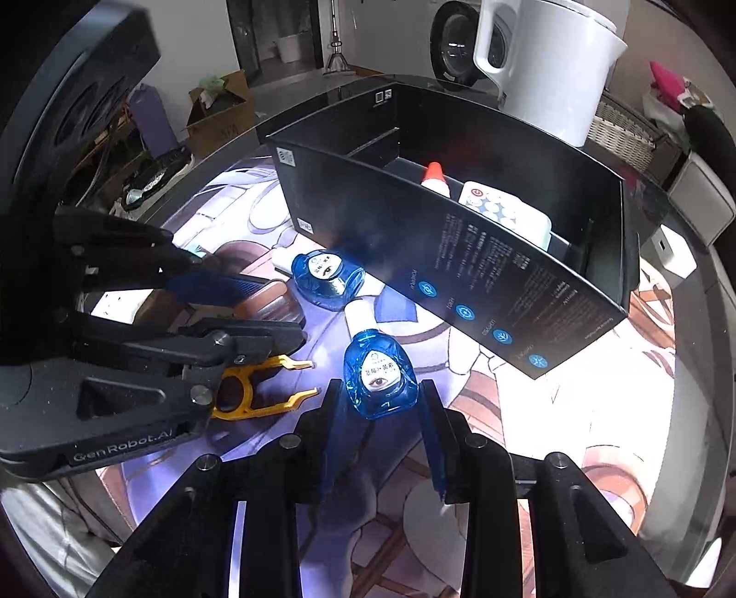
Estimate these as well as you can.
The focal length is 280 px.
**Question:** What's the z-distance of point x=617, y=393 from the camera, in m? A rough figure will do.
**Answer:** 0.12 metres

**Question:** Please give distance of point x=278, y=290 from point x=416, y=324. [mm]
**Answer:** 72 millimetres

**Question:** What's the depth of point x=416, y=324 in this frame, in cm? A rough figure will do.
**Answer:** 15 centimetres

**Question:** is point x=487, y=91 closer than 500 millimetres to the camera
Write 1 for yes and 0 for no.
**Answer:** 0

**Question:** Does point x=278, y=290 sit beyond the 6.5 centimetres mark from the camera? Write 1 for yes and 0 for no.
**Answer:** 1

